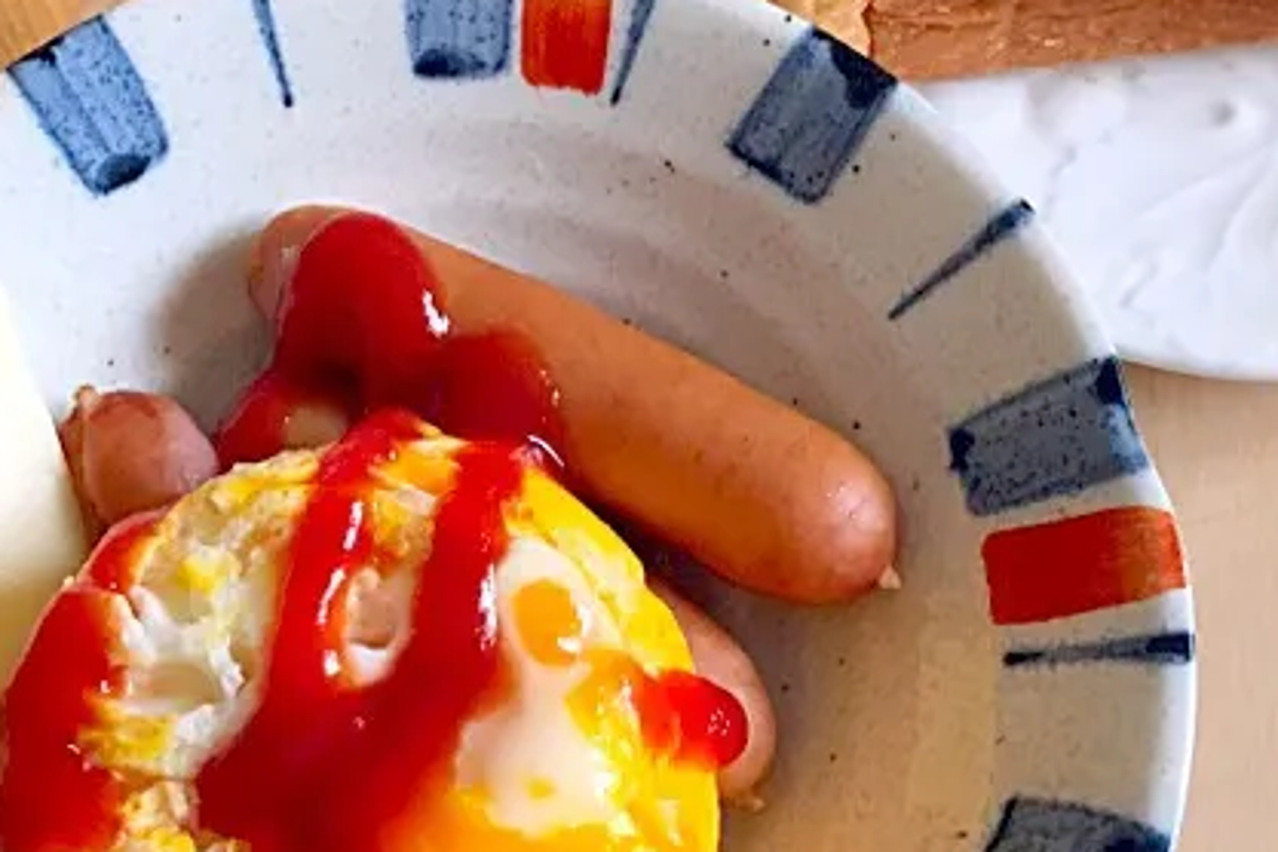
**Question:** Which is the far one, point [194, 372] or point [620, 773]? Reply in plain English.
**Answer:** Farther: point [194, 372]

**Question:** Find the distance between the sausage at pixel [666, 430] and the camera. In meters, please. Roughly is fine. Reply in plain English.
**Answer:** About 0.37 m.

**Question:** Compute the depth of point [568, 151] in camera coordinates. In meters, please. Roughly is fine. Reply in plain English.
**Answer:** It's roughly 0.38 m from the lens.

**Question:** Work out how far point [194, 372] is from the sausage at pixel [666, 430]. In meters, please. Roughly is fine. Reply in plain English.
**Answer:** roughly 0.05 m

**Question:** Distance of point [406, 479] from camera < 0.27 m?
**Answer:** no

